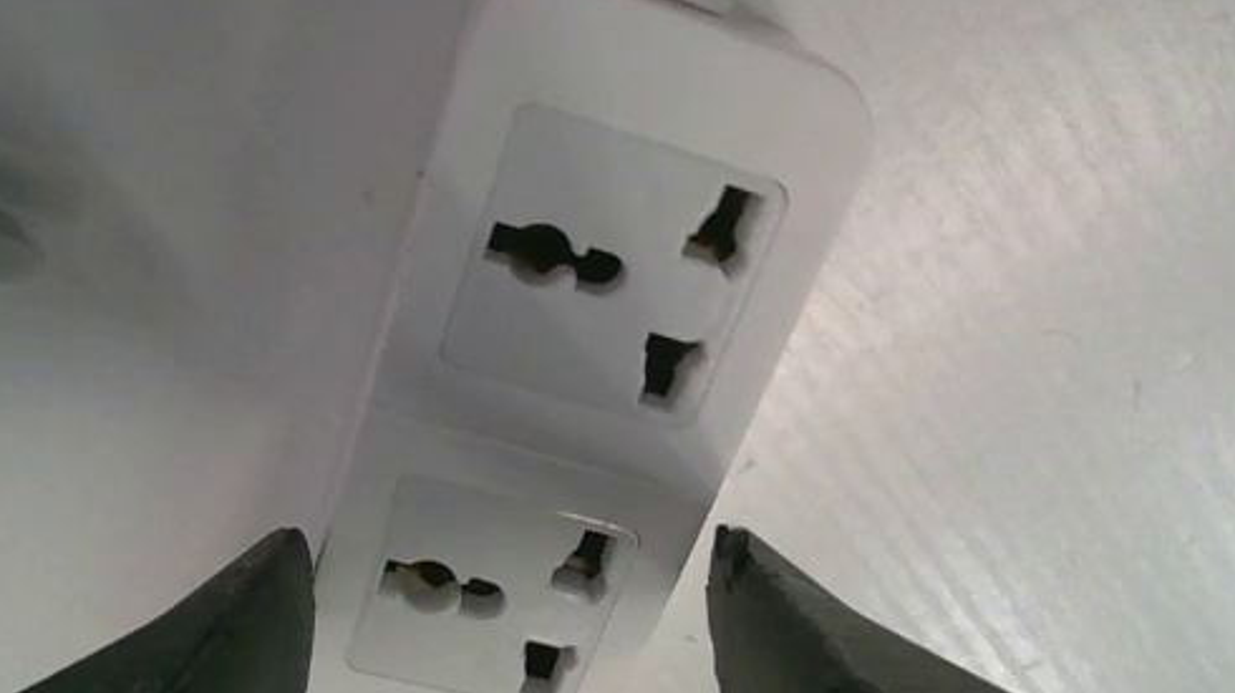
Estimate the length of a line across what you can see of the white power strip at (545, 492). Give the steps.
Actual size ≈ 4.7 cm
Edges: (360, 431), (697, 543)
Size in the image = √((697 - 360)² + (543 - 431)²) = 355 px
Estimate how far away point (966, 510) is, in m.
0.18
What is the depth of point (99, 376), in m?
0.17
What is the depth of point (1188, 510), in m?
0.18
